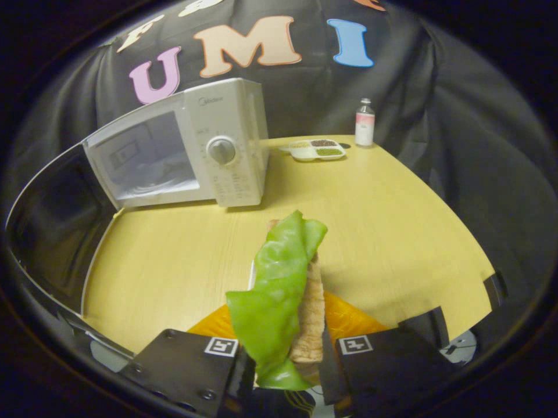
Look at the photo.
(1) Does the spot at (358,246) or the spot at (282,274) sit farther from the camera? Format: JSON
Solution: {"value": "spot at (358,246)"}
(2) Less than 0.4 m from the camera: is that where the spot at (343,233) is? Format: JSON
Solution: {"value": true}
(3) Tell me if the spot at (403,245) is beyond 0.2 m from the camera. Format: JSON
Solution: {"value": true}
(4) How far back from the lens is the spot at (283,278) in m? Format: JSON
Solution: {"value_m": 0.096}
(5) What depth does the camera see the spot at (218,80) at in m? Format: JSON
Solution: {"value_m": 0.483}
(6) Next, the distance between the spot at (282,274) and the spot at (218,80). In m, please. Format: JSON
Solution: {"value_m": 0.713}
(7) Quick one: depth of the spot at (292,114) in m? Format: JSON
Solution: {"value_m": 0.592}
